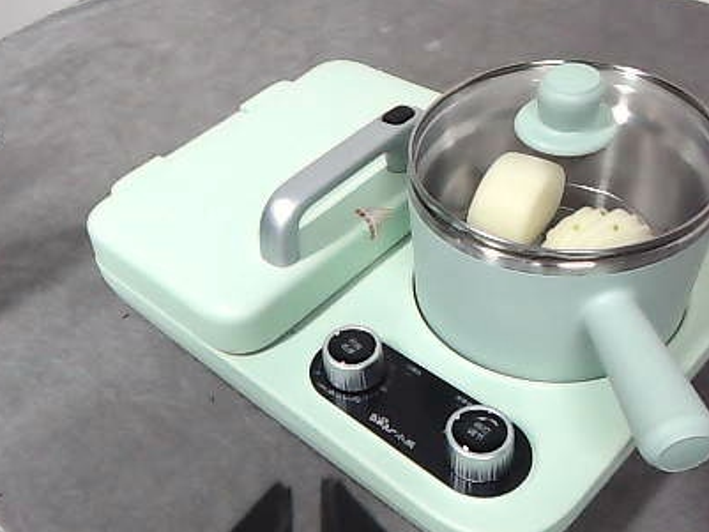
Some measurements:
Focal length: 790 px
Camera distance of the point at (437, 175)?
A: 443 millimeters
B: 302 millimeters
A: 443 millimeters
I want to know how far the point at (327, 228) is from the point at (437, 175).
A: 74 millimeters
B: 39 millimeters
A: 74 millimeters
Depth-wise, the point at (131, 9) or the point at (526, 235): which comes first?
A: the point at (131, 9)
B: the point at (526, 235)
B: the point at (526, 235)
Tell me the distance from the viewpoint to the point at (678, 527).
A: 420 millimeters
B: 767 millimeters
A: 420 millimeters
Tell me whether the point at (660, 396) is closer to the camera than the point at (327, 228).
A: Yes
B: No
A: Yes
